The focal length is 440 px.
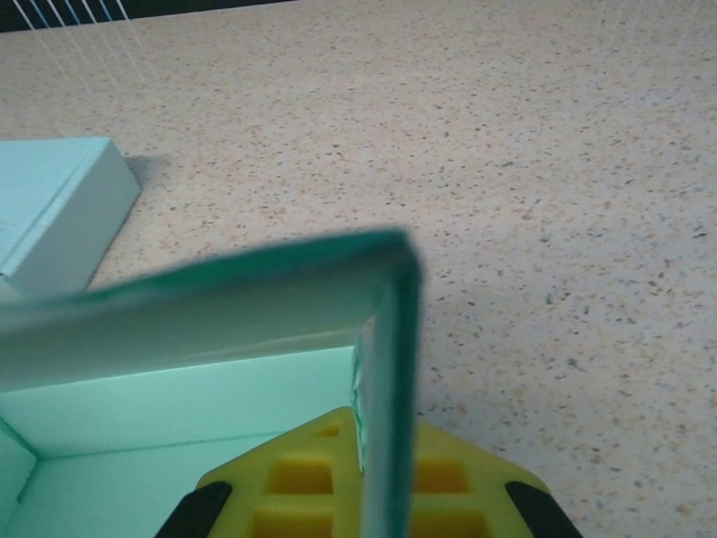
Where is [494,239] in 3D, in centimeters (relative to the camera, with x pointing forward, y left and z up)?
(22.5, -6.9, 1.8)

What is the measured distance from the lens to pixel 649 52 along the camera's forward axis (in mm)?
318

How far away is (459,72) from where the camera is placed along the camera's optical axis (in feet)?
1.077

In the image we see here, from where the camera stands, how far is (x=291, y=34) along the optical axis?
40.1 centimetres

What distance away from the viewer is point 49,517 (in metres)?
0.161

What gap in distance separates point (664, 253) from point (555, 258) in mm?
51

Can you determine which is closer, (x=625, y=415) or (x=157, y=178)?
(x=625, y=415)

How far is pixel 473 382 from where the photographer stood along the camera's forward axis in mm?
180

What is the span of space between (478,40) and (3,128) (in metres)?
0.393

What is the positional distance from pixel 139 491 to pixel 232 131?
0.775 feet

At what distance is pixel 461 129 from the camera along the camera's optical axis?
0.936 ft

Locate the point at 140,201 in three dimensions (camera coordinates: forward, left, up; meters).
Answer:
(0.276, 0.139, 0.046)

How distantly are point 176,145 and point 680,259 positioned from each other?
1.026ft

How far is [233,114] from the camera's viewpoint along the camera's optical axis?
0.326 metres

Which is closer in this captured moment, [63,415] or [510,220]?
[63,415]

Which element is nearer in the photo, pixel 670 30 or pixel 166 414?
pixel 166 414

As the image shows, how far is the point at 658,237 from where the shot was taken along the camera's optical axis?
0.705 ft

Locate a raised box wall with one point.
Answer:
(224, 308)
